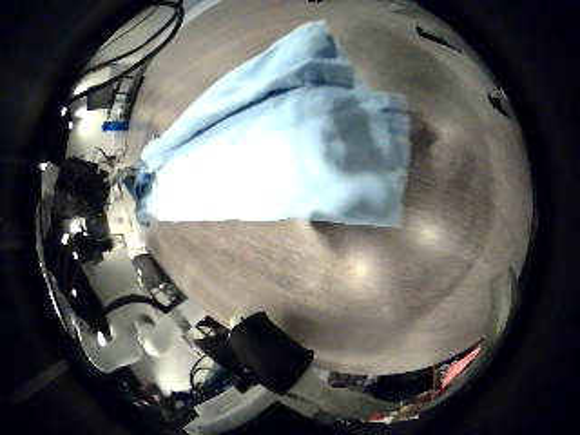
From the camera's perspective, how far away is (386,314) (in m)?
0.10

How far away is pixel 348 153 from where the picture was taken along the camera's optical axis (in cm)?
9.3

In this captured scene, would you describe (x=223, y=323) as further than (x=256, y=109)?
Yes

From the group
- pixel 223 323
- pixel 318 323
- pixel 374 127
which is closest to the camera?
pixel 374 127

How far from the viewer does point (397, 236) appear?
91mm

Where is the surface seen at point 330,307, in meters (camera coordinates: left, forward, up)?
(-0.051, 0.131, -0.105)

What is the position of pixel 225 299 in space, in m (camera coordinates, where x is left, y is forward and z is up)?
(0.111, 0.216, -0.160)

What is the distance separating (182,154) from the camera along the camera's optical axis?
17.1 centimetres

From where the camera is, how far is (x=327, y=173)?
0.10m

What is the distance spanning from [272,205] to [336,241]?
0.217 ft

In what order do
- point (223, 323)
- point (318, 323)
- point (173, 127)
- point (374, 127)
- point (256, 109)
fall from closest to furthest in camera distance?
point (374, 127) < point (256, 109) < point (318, 323) < point (173, 127) < point (223, 323)

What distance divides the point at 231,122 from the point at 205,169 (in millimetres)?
67

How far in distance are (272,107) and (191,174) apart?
145 mm

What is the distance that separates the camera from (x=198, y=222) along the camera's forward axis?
0.19m

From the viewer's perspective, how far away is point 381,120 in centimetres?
7.6

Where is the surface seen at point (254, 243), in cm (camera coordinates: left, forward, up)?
(3.5, 15.1, -3.4)

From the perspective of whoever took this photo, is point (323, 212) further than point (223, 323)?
No

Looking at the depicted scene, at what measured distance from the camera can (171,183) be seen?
200 mm

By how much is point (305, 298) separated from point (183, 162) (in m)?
0.25

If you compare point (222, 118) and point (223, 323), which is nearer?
point (222, 118)

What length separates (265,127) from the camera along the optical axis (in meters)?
0.11

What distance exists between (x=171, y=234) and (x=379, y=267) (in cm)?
38.0

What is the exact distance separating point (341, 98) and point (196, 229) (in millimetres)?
250
